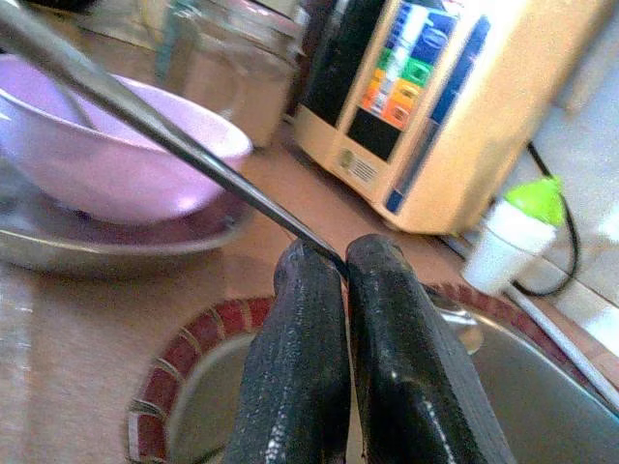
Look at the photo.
Which is at a greater distance from the camera, the long thin dark utensil at (144,122) or the spot at pixel (84,190)?
the spot at pixel (84,190)

Which is at a greater distance from the camera, the spot at pixel (49,409) or the spot at pixel (109,212)?
the spot at pixel (109,212)

Which is at a greater distance from the camera, the spot at pixel (181,277) or the spot at pixel (108,362)?
the spot at pixel (181,277)

What distance separates the spot at pixel (109,212) from the long thin dark utensil at (144,122)? Round it.
roughly 16 cm

What is the distance between the camera and the spot at pixel (435,225)? Round it.
roughly 37 cm

Tell me the distance from the camera to the spot at pixel (495,250). Round it.
roughly 34 cm

Distance, the spot at pixel (435,225) to the spot at pixel (49,409)? Round it.
roughly 32 cm

